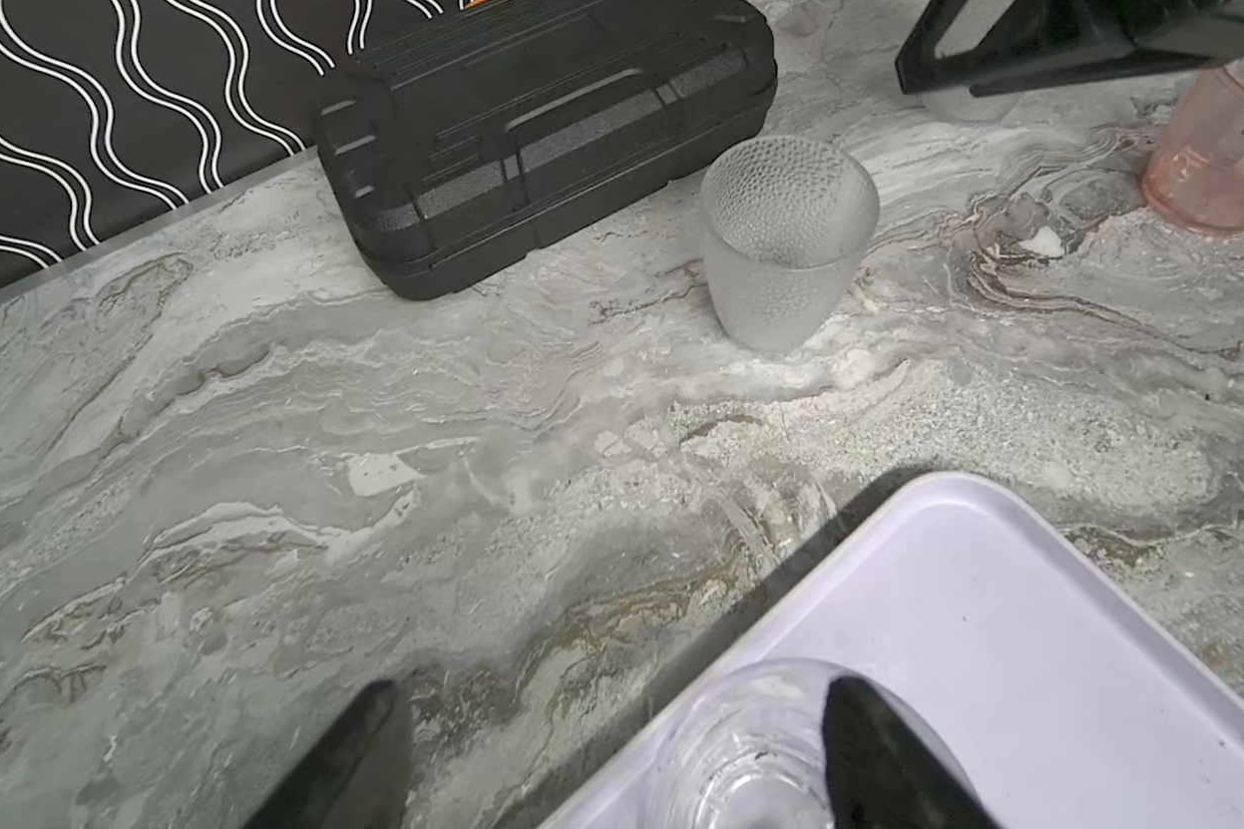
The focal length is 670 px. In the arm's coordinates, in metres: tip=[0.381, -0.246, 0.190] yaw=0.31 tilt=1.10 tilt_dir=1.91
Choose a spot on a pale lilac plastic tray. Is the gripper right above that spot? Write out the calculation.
Pale lilac plastic tray: at (1170, 812)
Going straight down, the gripper lands at: (654, 796)
Gap right in the image ≈ 0.171 m
Gap up in the image ≈ -0.005 m
Image right, in the arm's axes = (cos(yaw), sin(yaw)) = (cos(0.31), sin(0.31)) = (0.952, 0.305)
Image up, in the arm's axes = (-sin(yaw), cos(yaw)) = (-0.305, 0.952)
Move = gap right · image right + gap up · image up = 0.171 · (0.952, 0.305) + (-0.005) · (-0.305, 0.952) = (0.164, 0.047) m
New position = tip + move = (0.381, -0.246) + (0.164, 0.047) = (0.545, -0.199) m
Length of the move = √(0.164² + 0.047²) = 0.171 m
Lined up (within 0.02 m)? 0.171 ≥ 0.02, so no
